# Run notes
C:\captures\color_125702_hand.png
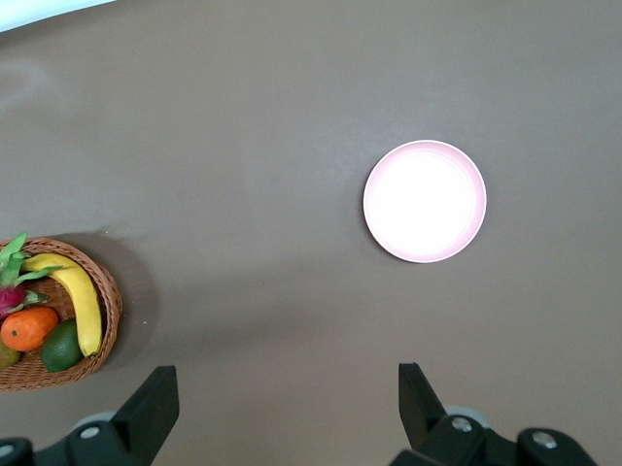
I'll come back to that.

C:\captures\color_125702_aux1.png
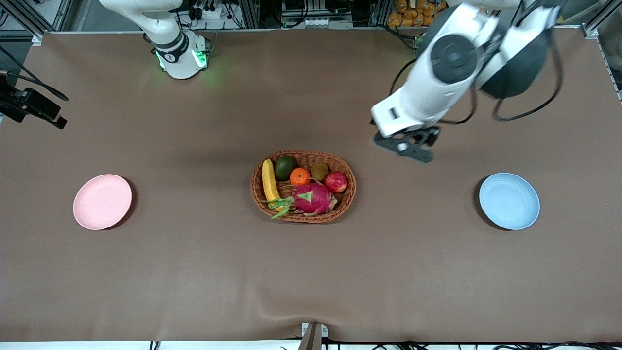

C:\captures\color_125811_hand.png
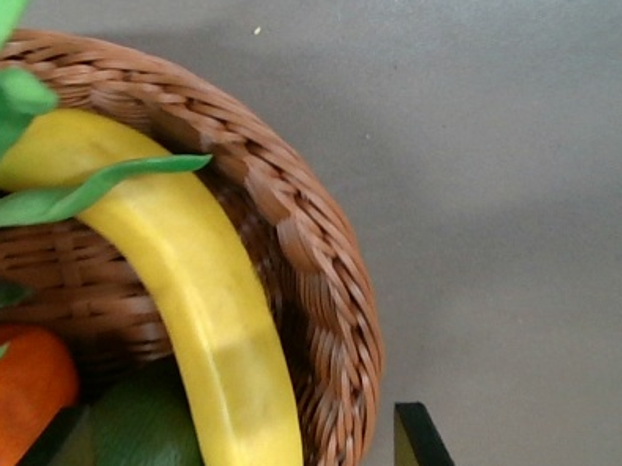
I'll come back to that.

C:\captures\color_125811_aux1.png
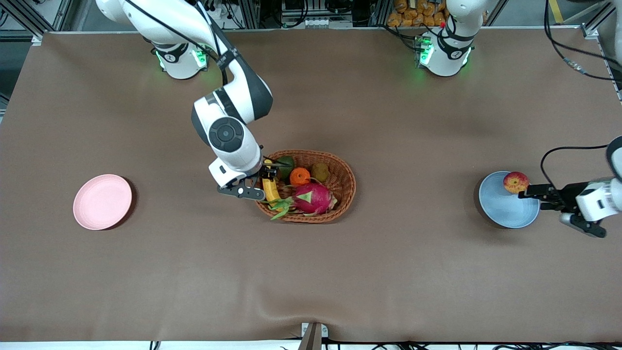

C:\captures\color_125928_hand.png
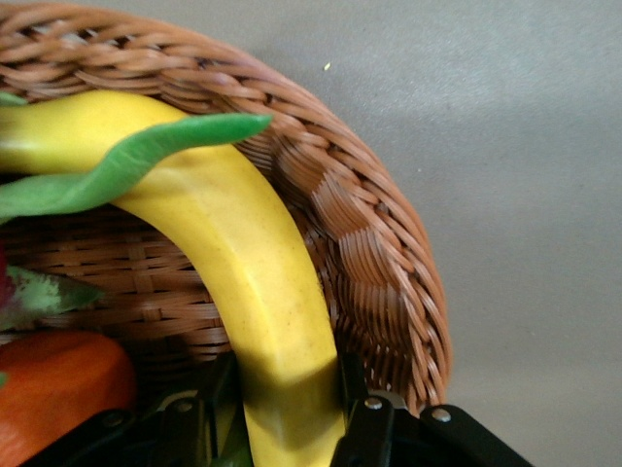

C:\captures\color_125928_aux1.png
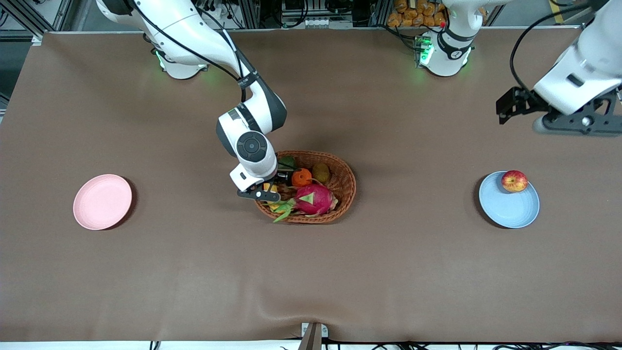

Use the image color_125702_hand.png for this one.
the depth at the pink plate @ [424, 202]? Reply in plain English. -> That's 61.4 centimetres.
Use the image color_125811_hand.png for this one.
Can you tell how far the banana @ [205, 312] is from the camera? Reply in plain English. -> Around 22.1 centimetres.
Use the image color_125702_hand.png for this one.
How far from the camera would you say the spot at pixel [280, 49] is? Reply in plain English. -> Estimated at 61.1 centimetres.
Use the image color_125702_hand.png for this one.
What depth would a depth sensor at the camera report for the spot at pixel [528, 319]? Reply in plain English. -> 63.1 centimetres, roughly.
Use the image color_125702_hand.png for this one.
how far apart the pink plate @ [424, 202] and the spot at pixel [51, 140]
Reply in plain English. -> 64.1 centimetres or so.
